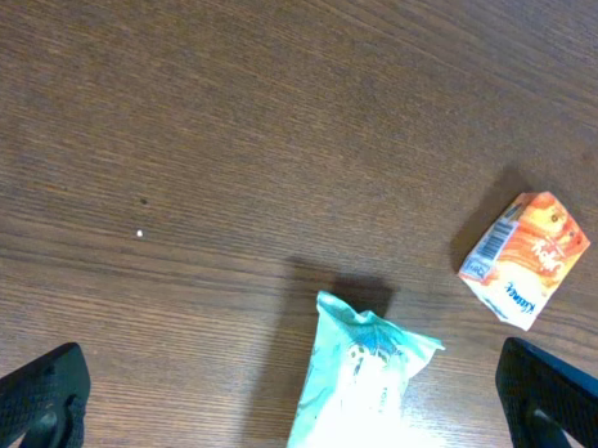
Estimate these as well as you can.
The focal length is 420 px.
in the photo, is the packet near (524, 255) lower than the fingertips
No.
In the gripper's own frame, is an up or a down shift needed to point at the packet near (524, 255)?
Go down.
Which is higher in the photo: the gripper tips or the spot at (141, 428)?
The gripper tips are higher in the photo.
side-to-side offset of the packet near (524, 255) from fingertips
My estimate is 0.142 m to the right.
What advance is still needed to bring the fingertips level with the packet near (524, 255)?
0.150 m.
